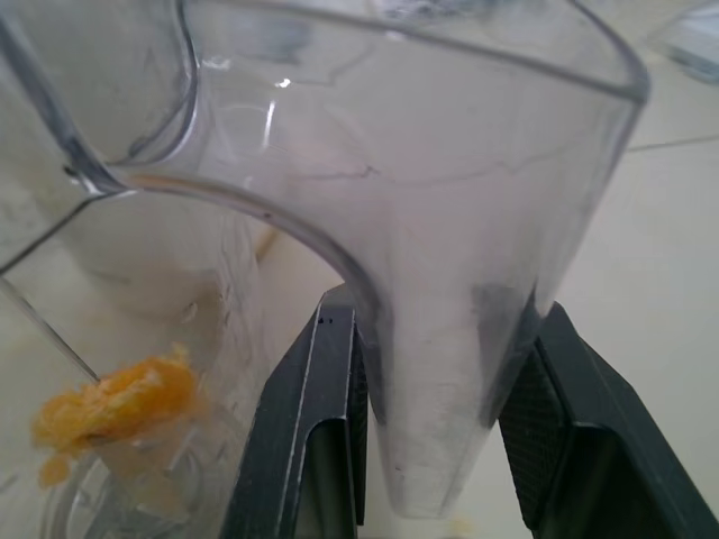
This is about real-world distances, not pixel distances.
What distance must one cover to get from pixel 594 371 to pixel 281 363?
1.83 inches

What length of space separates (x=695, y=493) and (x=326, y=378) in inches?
1.96

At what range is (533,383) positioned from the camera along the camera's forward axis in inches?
2.62

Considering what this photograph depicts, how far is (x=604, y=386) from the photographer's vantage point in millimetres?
63

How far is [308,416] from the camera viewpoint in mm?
60

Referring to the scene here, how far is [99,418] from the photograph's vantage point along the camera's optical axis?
0.117 metres

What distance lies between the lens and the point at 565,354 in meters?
0.067

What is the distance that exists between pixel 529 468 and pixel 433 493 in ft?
0.069

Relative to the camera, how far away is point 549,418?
6.2 centimetres

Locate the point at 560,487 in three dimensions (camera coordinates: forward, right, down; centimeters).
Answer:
(6.3, 2.9, 3.1)

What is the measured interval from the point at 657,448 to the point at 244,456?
5.4cm

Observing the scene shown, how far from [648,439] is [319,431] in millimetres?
44

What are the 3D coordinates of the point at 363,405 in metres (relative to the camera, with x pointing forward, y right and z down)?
(0.066, 0.001, 0.020)

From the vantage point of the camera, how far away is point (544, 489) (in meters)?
0.065

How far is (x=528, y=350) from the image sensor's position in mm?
69

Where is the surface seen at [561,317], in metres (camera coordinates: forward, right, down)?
(0.073, 0.034, 0.008)

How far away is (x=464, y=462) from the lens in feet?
0.260
